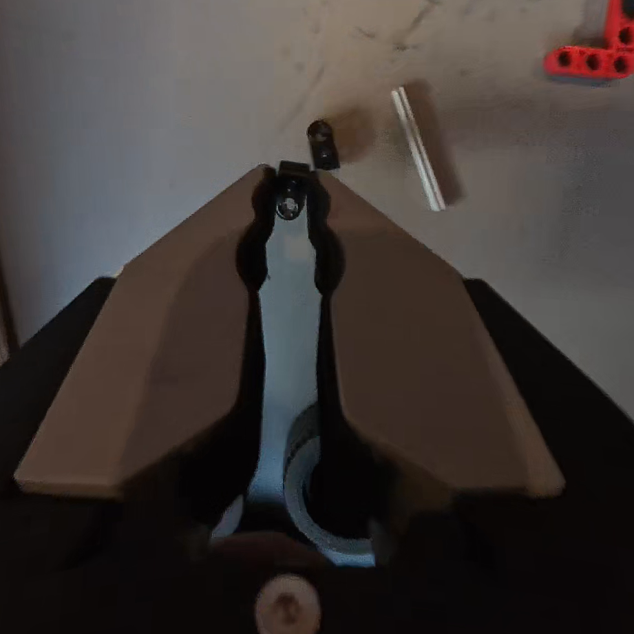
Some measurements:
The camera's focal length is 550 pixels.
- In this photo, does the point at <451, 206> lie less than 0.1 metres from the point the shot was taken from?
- no
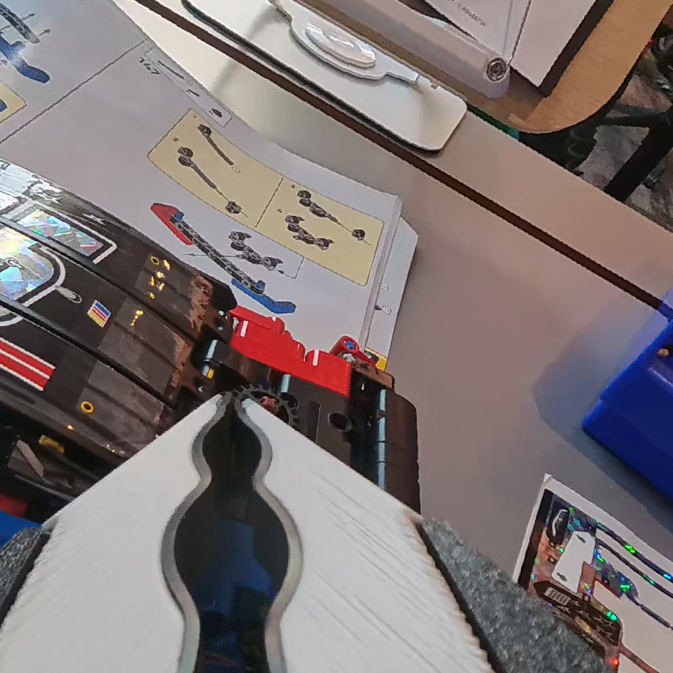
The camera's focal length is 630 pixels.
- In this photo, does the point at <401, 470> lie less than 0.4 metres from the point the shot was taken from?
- yes
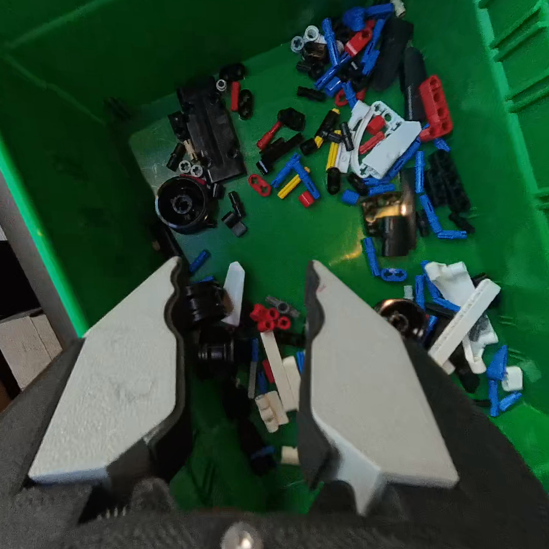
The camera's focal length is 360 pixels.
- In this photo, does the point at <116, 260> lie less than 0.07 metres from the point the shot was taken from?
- no
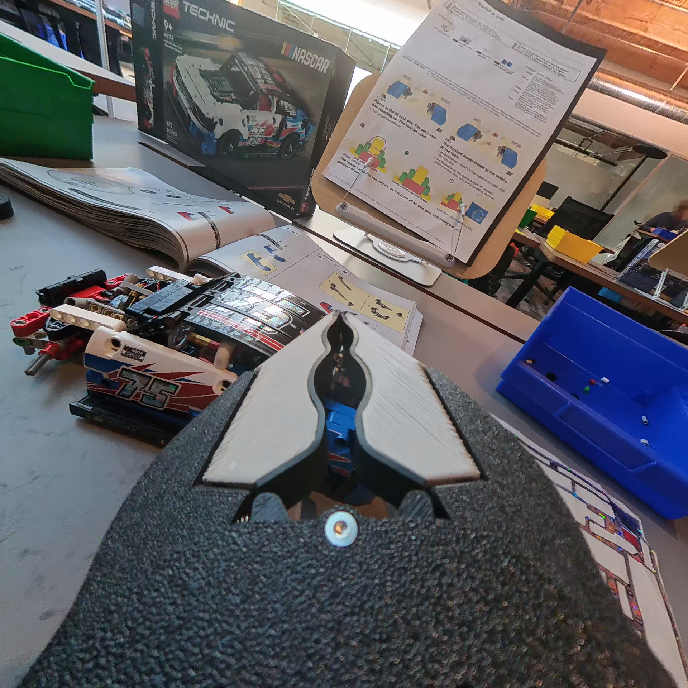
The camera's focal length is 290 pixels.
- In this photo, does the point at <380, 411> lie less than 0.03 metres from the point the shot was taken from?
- no
